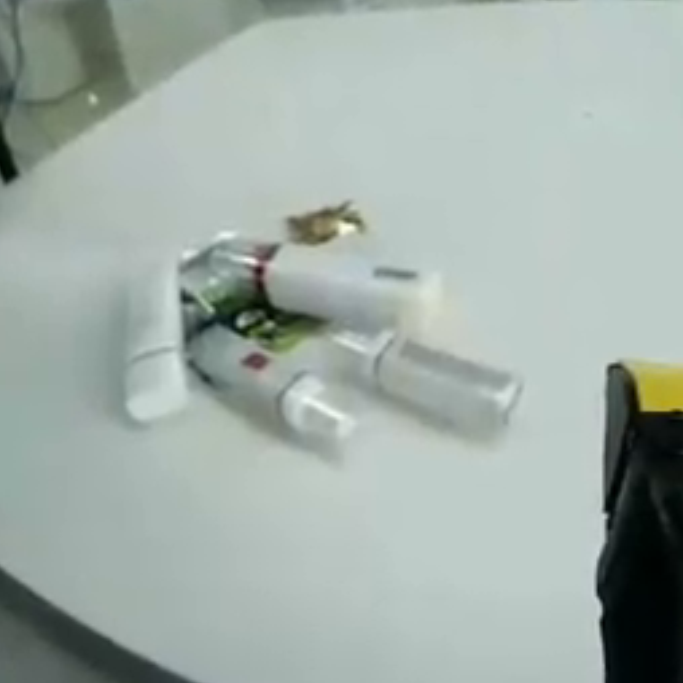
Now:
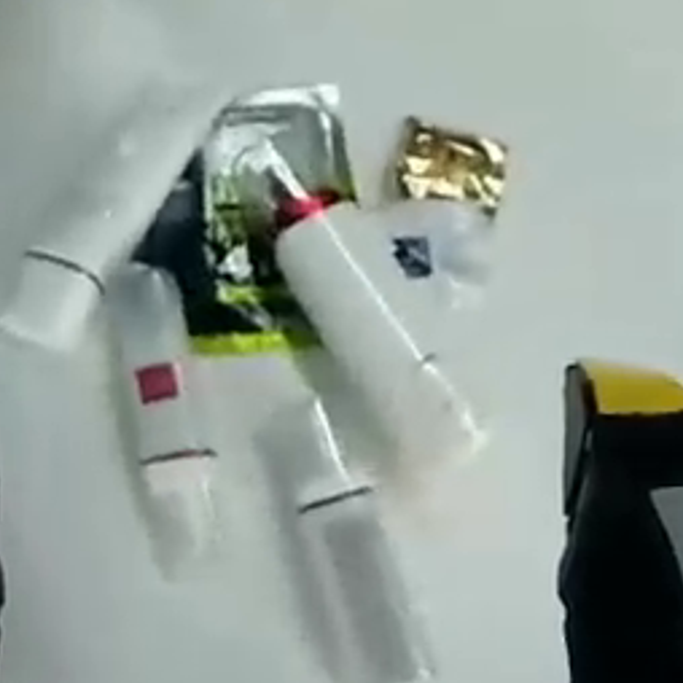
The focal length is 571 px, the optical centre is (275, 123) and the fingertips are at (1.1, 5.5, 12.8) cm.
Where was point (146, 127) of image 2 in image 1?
[142, 285]
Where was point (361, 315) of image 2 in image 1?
[340, 290]
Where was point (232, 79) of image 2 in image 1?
[169, 249]
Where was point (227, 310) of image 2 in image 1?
[260, 338]
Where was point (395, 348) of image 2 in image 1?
[372, 292]
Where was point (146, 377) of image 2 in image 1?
[249, 361]
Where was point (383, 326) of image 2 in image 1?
[357, 288]
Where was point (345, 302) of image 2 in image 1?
[326, 290]
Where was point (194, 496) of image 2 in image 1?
[319, 398]
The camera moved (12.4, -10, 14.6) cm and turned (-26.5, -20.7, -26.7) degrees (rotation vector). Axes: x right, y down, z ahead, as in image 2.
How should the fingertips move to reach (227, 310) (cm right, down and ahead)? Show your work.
Same point in image 1: (260, 338)
Lens distortion: small
Corrected for the turn = (260, 338) rotated by (26.5, 20.7, 26.7) degrees = (430, 93)
Shift in y = 93 - 310 = -217 px
Pixels from centre = 93 - 123 = -30 px
Depth = (focal length * move down - pixels from centre * move ahead) / shift = (571 * (-10) - (-30) * 14.6) / (-217) = (-5710 - (-438)) / (-217) = -5272 / (-217) = 24.3 cm
Right of the camera ~ -2.2 cm
Down from the camera ~ 8.3 cm
Offset = (right, down, depth) - fingertips = (-2.2, 8.3, 24.3) - (1.1, 5.5, 12.8) = (-3.3, 2.8, 11.5) cm
Between the fingers? no
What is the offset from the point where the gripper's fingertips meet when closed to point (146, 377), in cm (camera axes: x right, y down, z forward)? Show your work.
Same point in image 1: (249, 361)
Lens distortion: large, but it mostly cancels out here
Corrected for the turn = (249, 361) rotated by (26.5, 20.7, 26.7) degrees = (410, 106)
Shift in y = 106 - 377 = -271 px
Pixels from centre = 106 - 123 = -17 px
Depth = (focal length * move down - pixels from centre * move ahead) / shift = (571 * (-10) - (-17) * 14.6) / (-271) = (-5710 - (-248.2)) / (-271) = -5461.8 / (-271) = 20.2 cm
Right of the camera ~ -5.0 cm
Down from the camera ~ 9.8 cm
Offset = (right, down, depth) - fingertips = (-5.0, 9.8, 20.2) - (1.1, 5.5, 12.8) = (-6.1, 4.3, 7.4) cm
Between the fingers? no
